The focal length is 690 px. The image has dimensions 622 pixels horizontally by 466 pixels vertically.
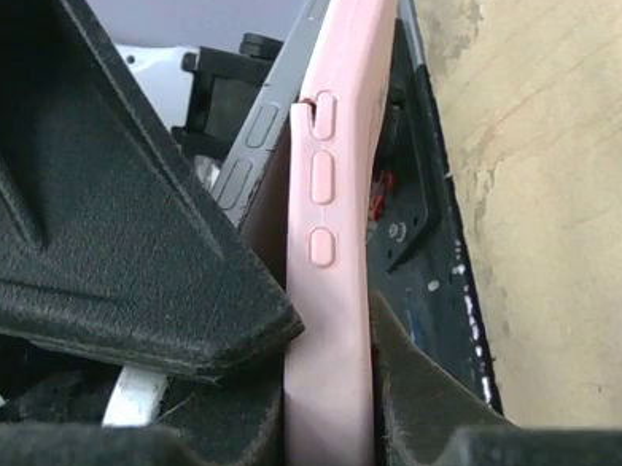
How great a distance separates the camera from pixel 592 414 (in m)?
0.278

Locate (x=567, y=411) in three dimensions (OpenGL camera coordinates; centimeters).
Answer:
(11.1, -7.7, -29.4)

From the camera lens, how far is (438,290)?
16.31 inches

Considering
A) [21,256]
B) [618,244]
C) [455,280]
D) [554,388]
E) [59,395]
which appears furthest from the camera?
[455,280]

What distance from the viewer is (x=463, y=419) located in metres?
0.079

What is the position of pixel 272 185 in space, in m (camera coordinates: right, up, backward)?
(-0.006, 0.008, -0.118)

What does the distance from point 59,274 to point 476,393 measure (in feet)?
0.990

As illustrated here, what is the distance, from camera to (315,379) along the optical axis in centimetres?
9.1

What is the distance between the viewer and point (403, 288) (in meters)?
0.455

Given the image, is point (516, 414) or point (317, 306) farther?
point (516, 414)

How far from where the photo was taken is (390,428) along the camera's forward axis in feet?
0.250

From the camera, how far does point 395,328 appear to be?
4.57 inches

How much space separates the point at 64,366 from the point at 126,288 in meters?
0.099

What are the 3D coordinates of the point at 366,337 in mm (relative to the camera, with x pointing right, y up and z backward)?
(8, -14, -95)

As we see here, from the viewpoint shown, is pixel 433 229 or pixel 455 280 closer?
pixel 455 280

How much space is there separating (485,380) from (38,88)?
0.962 feet

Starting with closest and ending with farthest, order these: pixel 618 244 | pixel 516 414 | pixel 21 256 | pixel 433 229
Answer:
pixel 21 256
pixel 618 244
pixel 516 414
pixel 433 229

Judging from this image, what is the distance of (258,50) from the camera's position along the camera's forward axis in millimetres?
441

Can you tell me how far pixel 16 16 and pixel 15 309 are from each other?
5.5cm

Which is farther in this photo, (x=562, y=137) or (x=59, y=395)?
(x=562, y=137)

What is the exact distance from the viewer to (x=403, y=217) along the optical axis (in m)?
0.458

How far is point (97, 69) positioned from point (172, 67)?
0.338m

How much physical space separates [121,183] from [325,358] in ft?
0.129
